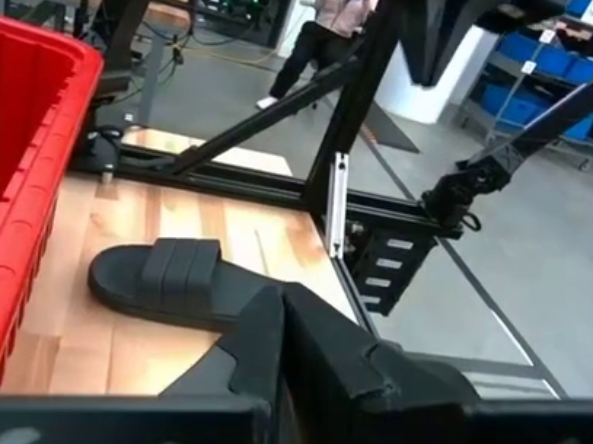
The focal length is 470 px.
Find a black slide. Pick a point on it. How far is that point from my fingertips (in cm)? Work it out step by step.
Where the fingertips would meet: at (285, 306), depth ~ 11.0 cm
Black slide: at (166, 283), depth ~ 44.8 cm
Ahead = object depth - fingertip depth = 44.8 - 11.0 = 33.8 cm
Right of the fingertips ~ -8.1 cm
Down from the fingertips ~ 3.7 cm
Straight-line distance = sqrt(ahead**2 + right**2 + down**2) = sqrt(33.8**2 + (-8.1)**2 + 3.7**2) = 35.0 cm
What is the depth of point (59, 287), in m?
0.47
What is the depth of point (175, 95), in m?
3.27
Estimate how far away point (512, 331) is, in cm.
225.0
